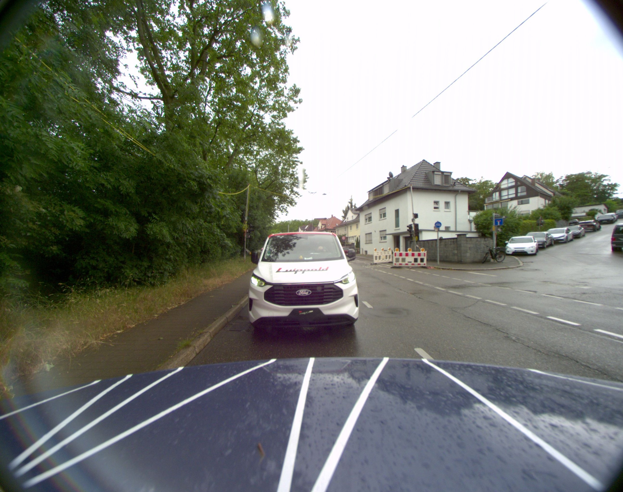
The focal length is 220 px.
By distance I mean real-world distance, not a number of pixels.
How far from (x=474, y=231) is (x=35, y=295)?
27.6m

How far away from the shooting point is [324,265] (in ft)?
14.0

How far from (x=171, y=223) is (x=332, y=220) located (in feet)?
231

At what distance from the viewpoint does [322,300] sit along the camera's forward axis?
3.36 metres

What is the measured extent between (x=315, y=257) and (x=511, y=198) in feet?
217

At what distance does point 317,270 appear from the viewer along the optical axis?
3.95 m

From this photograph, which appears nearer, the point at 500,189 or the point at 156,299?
the point at 156,299

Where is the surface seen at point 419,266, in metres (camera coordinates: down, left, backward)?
(1.17, -6.99, -14.29)

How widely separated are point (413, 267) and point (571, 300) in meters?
8.55

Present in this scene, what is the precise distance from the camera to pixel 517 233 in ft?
72.1

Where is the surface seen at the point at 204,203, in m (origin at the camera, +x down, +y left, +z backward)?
(-1.41, 3.40, -6.86)

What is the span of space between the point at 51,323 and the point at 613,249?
2945 centimetres

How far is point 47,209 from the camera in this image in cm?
384

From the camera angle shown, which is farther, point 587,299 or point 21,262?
point 587,299

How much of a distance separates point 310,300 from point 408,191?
24.0m

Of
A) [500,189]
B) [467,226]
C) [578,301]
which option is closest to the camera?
[578,301]

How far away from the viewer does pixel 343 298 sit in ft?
11.4

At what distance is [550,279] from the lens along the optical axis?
9124mm

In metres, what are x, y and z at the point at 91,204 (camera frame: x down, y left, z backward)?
(-0.97, 4.90, -4.85)

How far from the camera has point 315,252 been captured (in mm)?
5425

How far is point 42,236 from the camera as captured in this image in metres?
4.22

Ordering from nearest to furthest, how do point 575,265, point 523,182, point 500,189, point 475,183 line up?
1. point 575,265
2. point 523,182
3. point 500,189
4. point 475,183

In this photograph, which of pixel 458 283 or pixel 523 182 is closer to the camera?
pixel 458 283
